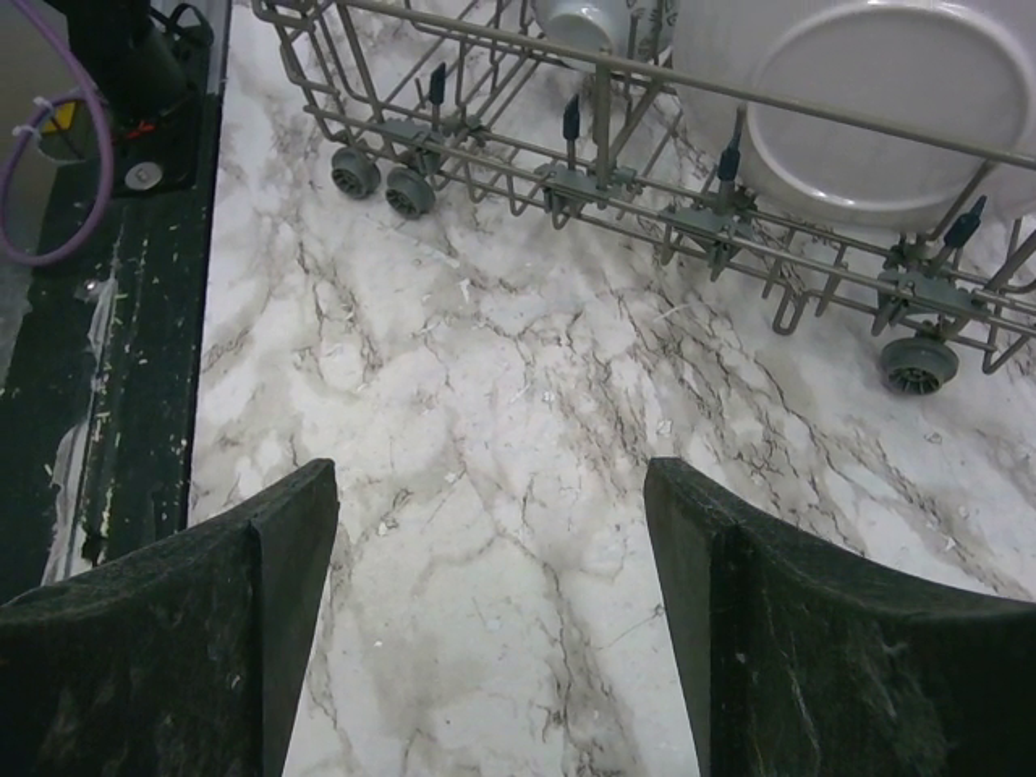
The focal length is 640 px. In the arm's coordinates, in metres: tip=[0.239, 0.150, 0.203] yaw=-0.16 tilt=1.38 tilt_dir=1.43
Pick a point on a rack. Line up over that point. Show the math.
Rack: pixel (437, 114)
Where the gripper would land: (530, 612)
Error right in the picture ≈ -0.045 m
Error up in the picture ≈ 0.269 m
Picture right, in the arm's axes = (cos(yaw), sin(yaw)) = (cos(-0.16), sin(-0.16)) = (0.987, -0.159)
Picture up, in the arm's axes = (-sin(yaw), cos(yaw)) = (0.159, 0.987)
Move = error right · picture right + error up · picture up = -0.045 · (0.987, -0.159) + 0.269 · (0.159, 0.987) = (-0.002, 0.273) m
New position = tip + move = (0.239, 0.150) + (-0.002, 0.273) = (0.237, 0.423) m
Distance to move = √((-0.002)² + 0.273²) = 0.273 m
Lined up already (within 0.02 m)? 0.273 ≥ 0.02, so no
